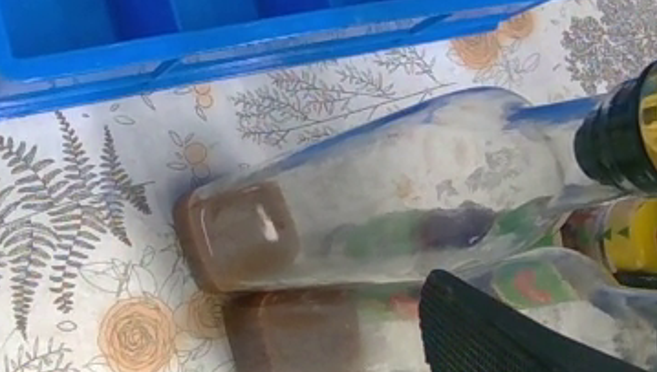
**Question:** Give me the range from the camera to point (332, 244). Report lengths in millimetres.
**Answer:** About 279 mm.

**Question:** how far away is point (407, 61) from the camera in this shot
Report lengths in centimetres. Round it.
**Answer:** About 49 cm.

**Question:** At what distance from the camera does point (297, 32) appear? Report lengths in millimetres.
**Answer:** About 347 mm.

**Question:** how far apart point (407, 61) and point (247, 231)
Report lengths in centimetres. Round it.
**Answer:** About 20 cm.

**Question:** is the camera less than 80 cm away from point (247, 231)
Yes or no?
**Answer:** Yes.

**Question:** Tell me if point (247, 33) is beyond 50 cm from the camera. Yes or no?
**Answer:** No.

